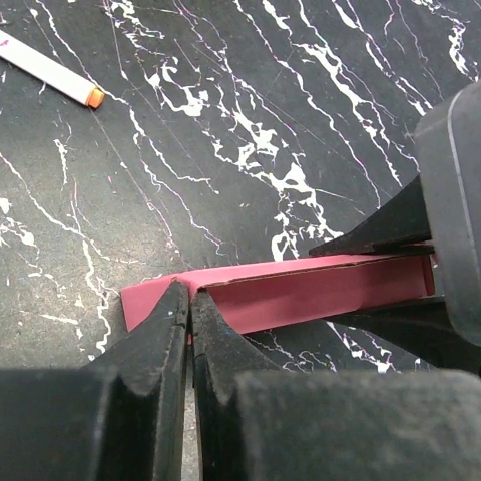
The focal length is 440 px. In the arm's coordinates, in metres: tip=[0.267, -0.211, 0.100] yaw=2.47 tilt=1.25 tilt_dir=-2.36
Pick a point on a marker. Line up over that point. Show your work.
Marker: pixel (7, 47)
Where the gripper would land: (188, 296)
Error right in the image ≈ -0.083 m
Error up in the image ≈ 0.151 m
Image right, in the arm's axes = (cos(yaw), sin(yaw)) = (cos(2.47), sin(2.47)) = (-0.783, 0.622)
Image up, in the arm's axes = (-sin(yaw), cos(yaw)) = (-0.622, -0.783)
Move = error right × image right + error up × image up = -0.083 × (-0.783, 0.622) + 0.151 × (-0.622, -0.783) = (-0.029, -0.170) m
Goal = tip + move = (0.267, -0.211) + (-0.029, -0.170) = (0.238, -0.381) m
Distance to move = √((-0.029)² + (-0.170)²) = 0.172 m
Lined up before moving (within 0.02 m)? 0.172 ≥ 0.02, so no
